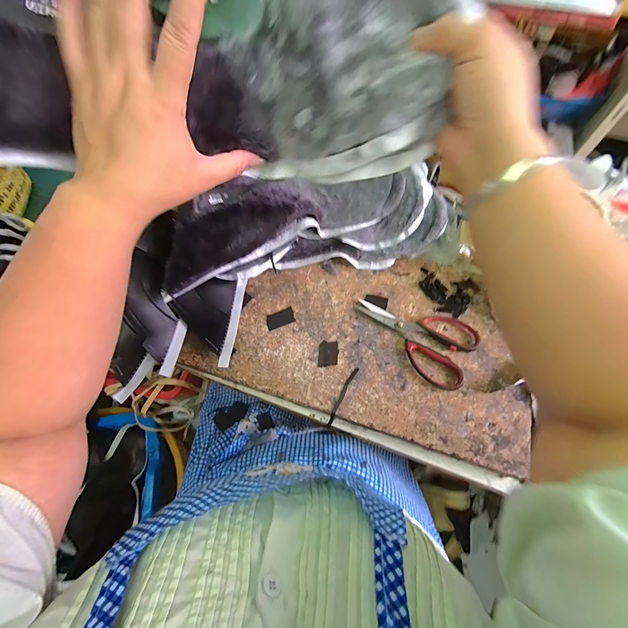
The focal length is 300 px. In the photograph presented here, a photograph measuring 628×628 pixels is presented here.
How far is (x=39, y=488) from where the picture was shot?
0.696ft

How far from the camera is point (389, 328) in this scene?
470mm

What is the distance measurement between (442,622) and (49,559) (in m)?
0.259

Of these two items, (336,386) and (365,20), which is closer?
(365,20)

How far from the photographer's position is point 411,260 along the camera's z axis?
525 mm

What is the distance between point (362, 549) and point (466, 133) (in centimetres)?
30.4

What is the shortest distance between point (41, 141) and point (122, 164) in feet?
0.239

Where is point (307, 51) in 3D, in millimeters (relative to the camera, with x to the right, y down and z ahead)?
(-5, -207, 235)

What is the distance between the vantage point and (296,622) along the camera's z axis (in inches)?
7.22

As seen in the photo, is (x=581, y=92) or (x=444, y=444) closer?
(x=444, y=444)

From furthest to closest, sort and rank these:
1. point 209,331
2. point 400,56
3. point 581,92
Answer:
1. point 581,92
2. point 209,331
3. point 400,56

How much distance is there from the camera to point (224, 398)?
553 millimetres

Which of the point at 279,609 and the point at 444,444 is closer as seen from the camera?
the point at 279,609

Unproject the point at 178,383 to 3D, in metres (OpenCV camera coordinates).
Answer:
(-0.323, 0.165, 0.708)

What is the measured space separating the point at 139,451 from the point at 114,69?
95.9 centimetres

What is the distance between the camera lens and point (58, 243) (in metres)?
0.197

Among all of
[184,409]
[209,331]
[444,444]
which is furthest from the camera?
[184,409]

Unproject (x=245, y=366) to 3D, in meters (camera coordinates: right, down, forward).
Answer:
(-0.104, 0.078, 0.448)

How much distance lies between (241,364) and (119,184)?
299mm

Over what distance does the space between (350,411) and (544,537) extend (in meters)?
0.264

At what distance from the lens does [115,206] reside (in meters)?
0.200

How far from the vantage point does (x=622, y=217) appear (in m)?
0.478

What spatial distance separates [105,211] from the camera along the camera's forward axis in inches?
7.80
